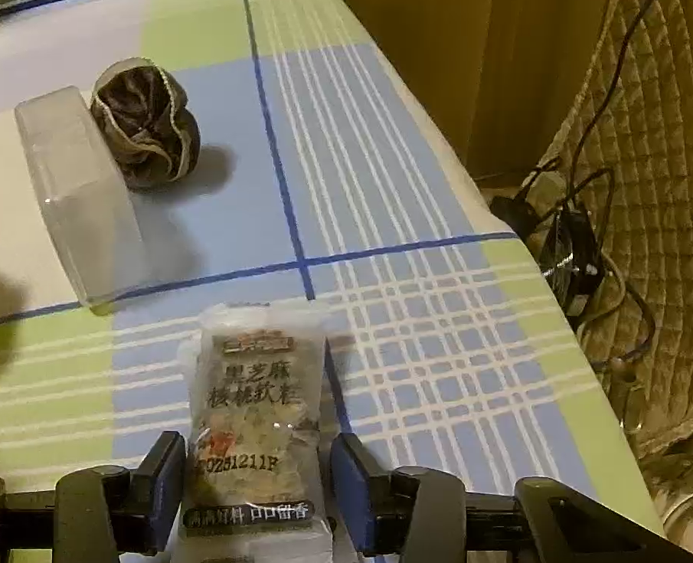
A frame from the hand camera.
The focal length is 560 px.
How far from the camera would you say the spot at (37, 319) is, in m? Approx. 0.200 meters
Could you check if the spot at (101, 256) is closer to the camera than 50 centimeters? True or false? True
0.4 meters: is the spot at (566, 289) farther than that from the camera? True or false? True
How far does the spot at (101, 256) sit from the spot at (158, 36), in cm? Approx. 23.5 centimeters
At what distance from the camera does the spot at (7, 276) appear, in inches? Approx. 8.4 inches
